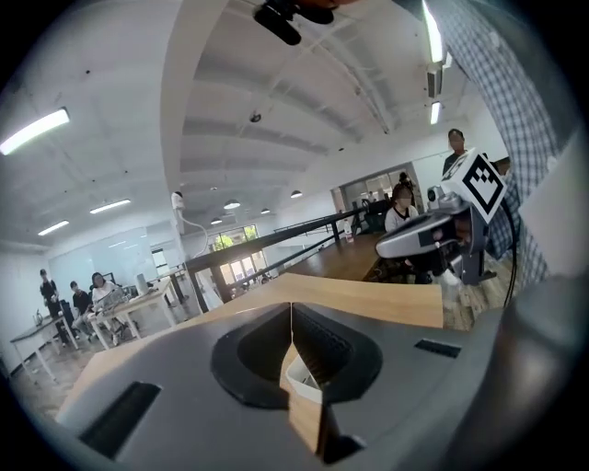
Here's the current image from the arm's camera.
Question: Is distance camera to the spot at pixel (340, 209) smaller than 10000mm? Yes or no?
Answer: Yes

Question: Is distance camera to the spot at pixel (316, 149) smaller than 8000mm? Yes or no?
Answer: Yes

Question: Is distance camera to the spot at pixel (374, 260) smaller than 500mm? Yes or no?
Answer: No

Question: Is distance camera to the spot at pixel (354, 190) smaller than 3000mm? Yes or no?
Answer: No

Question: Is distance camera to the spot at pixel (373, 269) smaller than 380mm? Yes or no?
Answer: No

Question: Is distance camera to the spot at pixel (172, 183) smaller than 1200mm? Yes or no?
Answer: No

